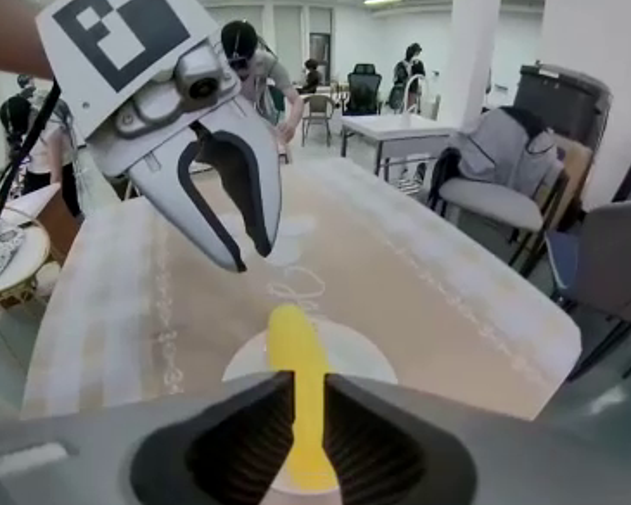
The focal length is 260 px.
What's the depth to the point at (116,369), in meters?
about 0.219 m

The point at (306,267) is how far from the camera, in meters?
about 0.345 m

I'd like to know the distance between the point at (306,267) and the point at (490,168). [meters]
about 1.227 m

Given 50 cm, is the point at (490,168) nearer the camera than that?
no

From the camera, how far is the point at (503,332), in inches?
about 10.1 in

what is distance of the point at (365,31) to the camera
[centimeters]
about 483.6 cm

